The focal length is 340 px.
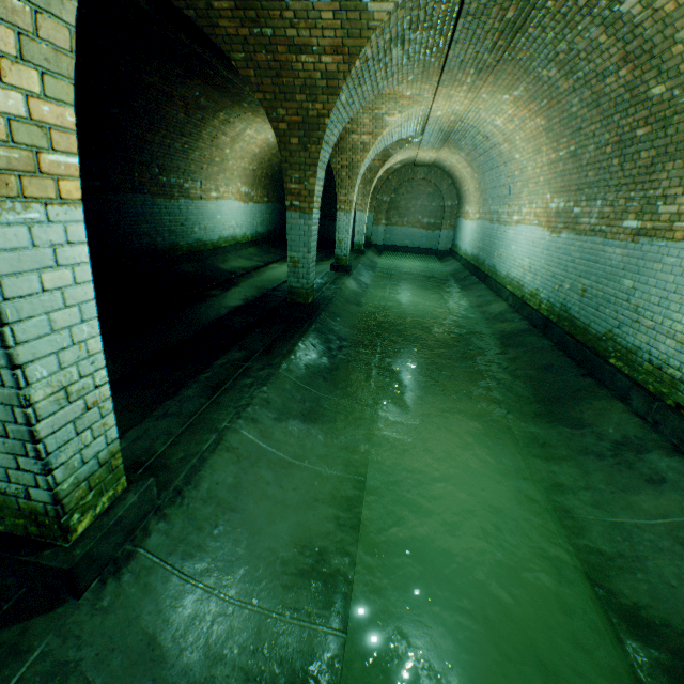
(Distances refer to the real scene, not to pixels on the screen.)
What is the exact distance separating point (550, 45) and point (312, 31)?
10.7ft

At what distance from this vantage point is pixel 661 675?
6.29ft

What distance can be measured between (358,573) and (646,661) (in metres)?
1.72

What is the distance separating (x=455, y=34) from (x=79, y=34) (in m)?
5.70

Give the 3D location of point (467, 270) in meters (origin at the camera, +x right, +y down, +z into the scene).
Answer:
(4.95, -2.80, 13.47)

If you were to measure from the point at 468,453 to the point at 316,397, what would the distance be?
187 cm

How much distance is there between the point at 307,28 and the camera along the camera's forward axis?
416 cm

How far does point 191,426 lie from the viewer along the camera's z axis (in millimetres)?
3111

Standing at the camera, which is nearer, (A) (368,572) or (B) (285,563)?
(B) (285,563)

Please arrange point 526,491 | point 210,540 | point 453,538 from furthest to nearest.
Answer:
point 526,491, point 453,538, point 210,540

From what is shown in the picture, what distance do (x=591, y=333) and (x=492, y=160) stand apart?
7452mm

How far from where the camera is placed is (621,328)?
4.59 meters

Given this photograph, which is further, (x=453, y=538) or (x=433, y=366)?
(x=433, y=366)

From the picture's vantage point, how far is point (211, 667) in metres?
1.75

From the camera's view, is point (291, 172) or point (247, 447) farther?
point (291, 172)

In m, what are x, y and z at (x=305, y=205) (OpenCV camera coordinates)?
(-0.62, -2.29, 5.74)

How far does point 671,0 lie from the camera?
3137 millimetres

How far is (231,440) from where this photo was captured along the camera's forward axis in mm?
3018

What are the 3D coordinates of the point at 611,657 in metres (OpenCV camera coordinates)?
(1.65, 1.93, 2.09)

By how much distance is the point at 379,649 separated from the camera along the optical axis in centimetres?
204

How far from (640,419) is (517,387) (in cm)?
146

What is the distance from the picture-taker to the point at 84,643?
5.27 feet

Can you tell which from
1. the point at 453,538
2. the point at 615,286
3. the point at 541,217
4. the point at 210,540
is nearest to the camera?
the point at 210,540
